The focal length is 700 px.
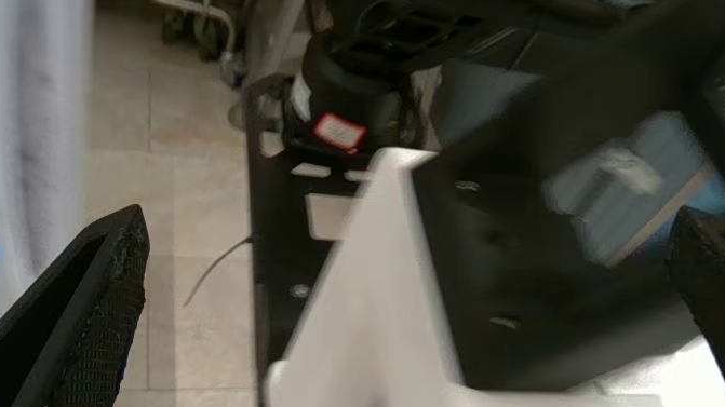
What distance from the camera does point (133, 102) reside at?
2.10m

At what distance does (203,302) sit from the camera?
1768mm

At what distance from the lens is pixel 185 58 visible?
234.0 centimetres

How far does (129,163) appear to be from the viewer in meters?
1.94

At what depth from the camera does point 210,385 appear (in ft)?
5.30

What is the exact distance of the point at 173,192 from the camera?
6.325 ft

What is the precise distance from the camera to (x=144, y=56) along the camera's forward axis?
224.5 centimetres

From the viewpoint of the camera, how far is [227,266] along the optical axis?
184.5 cm

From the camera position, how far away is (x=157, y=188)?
1913 millimetres
